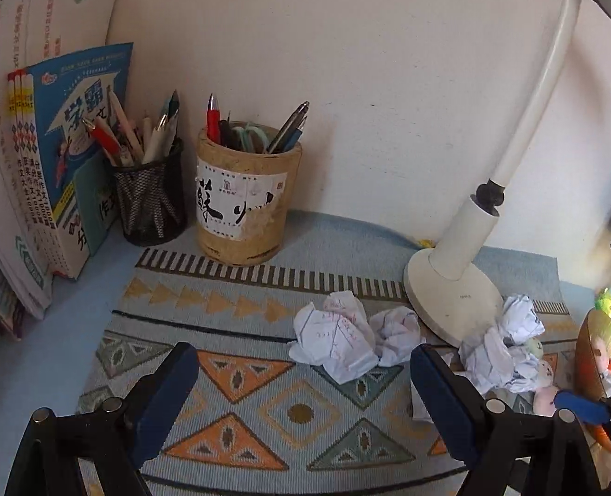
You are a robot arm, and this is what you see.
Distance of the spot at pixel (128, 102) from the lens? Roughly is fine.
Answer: 10 in
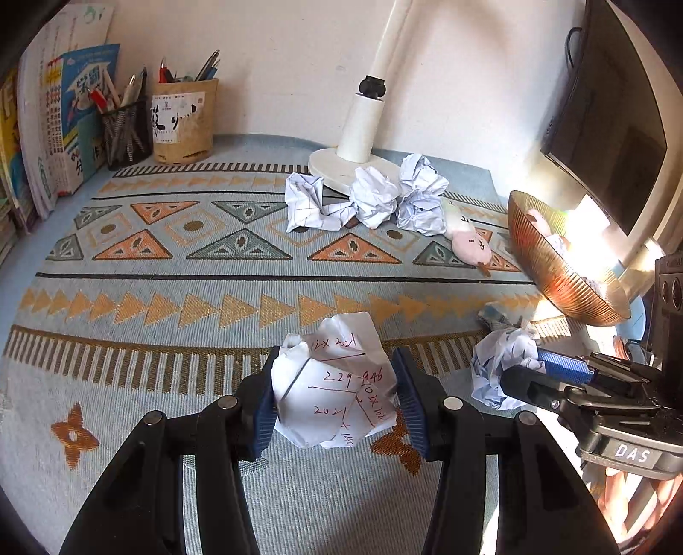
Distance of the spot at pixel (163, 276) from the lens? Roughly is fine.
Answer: 7 in
